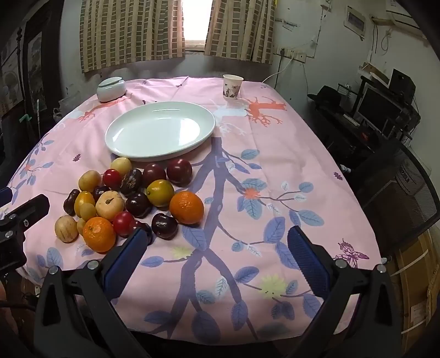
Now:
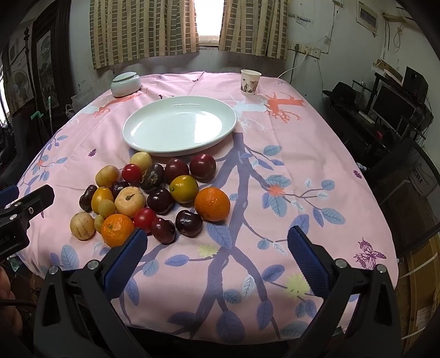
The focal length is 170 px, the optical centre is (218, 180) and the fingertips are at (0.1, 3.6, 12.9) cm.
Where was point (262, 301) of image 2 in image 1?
[236, 302]
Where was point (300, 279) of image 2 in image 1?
[275, 281]
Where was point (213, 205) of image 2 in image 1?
[186, 208]
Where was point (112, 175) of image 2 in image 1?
[93, 180]
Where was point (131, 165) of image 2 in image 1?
[111, 170]
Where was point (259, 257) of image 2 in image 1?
[232, 259]
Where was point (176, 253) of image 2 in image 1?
[152, 255]
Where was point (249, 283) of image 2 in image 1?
[222, 284]
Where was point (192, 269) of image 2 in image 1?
[166, 270]
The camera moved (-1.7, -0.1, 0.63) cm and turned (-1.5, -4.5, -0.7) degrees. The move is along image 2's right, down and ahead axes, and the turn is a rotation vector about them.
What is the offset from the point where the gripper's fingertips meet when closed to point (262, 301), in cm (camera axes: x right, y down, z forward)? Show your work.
Same point in image 1: (236, 302)
Lens distortion: too large to triangulate
Estimated depth ≈ 13.8 cm
Right of the camera ≈ 4.6 cm
Down from the camera ≈ 12.5 cm
Offset = (right, down, depth) - fingertips = (4.6, 12.5, 13.8) - (0.1, 3.6, 12.9) = (4.5, 8.9, 0.9) cm
Between the fingers? no
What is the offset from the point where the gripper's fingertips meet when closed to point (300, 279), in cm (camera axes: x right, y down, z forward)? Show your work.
Same point in image 1: (275, 281)
Lens distortion: too large to triangulate
Estimated depth ≈ 15.2 cm
Right of the camera ≈ 9.4 cm
Down from the camera ≈ 11.4 cm
Offset = (right, down, depth) - fingertips = (9.4, 11.4, 15.2) - (0.1, 3.6, 12.9) = (9.3, 7.8, 2.3) cm
Between the fingers? no
